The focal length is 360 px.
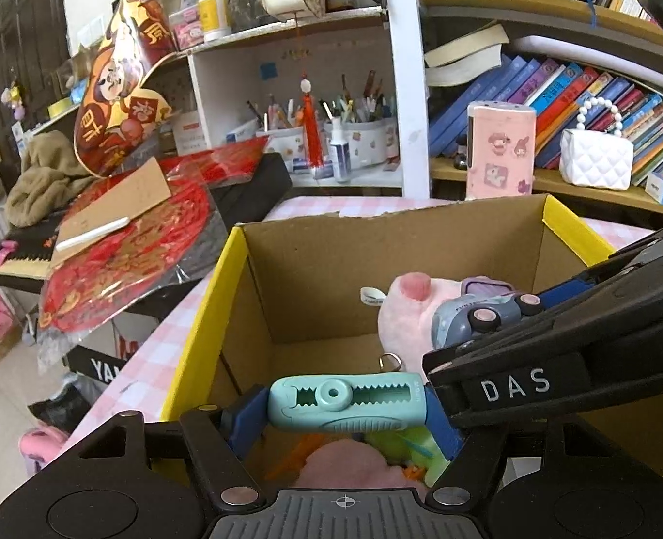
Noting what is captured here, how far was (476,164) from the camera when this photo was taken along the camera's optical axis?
382 mm

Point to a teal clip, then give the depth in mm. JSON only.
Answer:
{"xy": [346, 401], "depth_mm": 132}

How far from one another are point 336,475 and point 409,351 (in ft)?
0.31

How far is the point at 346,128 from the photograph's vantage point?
2.096 ft

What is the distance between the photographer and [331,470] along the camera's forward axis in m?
0.15

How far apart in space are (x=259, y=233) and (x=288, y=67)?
2.294 feet

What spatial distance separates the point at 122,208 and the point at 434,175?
531 mm

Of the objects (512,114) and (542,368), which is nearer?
(542,368)

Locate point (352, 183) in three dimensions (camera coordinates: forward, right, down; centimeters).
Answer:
(63.6, 3.7, -15.3)

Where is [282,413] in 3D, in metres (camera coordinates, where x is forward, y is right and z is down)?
(0.133, -0.020, 0.056)

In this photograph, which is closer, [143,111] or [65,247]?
[65,247]

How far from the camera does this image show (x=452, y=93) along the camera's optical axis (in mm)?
515

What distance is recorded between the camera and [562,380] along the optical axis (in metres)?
0.06

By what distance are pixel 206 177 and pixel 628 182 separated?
2.257 feet

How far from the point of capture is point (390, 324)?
0.23 metres

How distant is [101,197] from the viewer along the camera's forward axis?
2.043 feet

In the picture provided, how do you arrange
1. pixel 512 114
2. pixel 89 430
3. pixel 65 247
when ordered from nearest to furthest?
pixel 89 430 → pixel 512 114 → pixel 65 247

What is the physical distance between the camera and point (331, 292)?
10.82 inches
